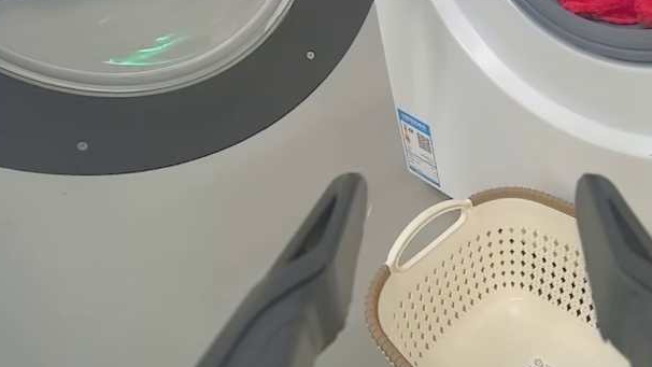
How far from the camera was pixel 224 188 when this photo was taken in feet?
2.734

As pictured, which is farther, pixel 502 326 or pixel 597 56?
pixel 502 326

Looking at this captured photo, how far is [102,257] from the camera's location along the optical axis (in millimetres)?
786

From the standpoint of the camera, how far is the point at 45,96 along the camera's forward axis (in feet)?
1.354

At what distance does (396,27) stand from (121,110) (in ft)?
0.966

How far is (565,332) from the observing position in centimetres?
52.1

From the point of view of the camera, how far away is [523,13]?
42.7 cm

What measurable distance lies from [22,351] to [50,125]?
0.384 meters

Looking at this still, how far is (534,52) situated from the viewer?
44.0cm

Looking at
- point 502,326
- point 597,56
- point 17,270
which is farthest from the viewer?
point 17,270

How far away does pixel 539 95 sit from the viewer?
0.459 metres

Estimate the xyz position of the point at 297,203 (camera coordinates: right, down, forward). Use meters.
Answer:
(-0.037, 0.026, 0.770)

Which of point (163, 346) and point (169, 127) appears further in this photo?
point (163, 346)

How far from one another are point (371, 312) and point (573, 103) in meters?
0.251

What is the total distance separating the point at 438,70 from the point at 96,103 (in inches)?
12.51

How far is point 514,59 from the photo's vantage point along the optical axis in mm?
464

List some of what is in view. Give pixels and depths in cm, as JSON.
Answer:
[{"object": "basket", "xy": [385, 319], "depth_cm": 48.8}, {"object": "washing machine door", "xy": [78, 138], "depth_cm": 43.4}]

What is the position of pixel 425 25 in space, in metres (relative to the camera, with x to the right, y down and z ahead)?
(0.101, -0.165, 0.530)
